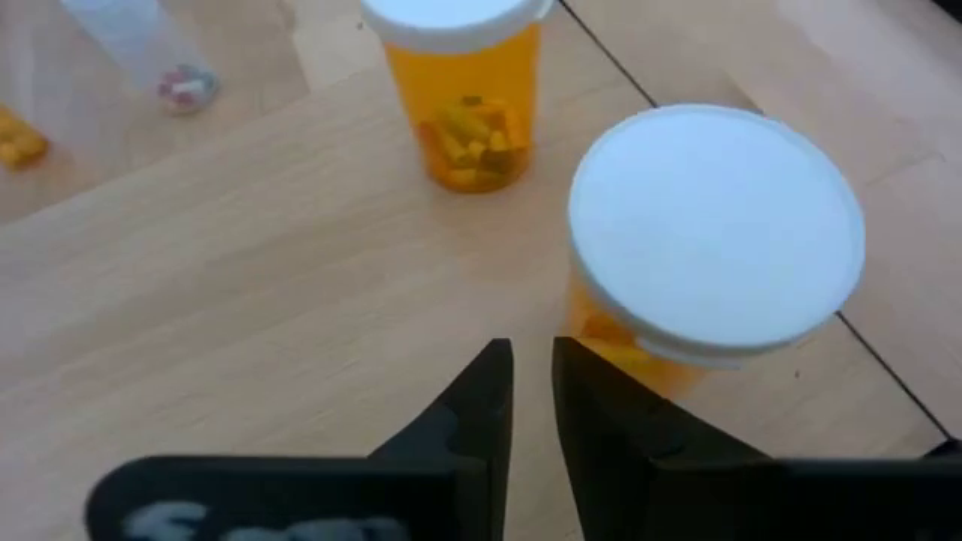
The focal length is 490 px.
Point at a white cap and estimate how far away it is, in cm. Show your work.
Location: (716, 212)
Edge pixels: (587, 279), (842, 176)
Size in pixels = sqrt((842 - 587)**2 + (279 - 176)**2) = 275 px
Actual size ~ 4.5 cm
Distance = focal length * actual size / size in pixels = 490 * 4.5 / 275 = 8.0 cm
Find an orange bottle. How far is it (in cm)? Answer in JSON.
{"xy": [459, 44], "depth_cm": 10.3}
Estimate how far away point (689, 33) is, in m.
0.247
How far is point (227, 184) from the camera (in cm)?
17.1
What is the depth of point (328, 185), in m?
0.168
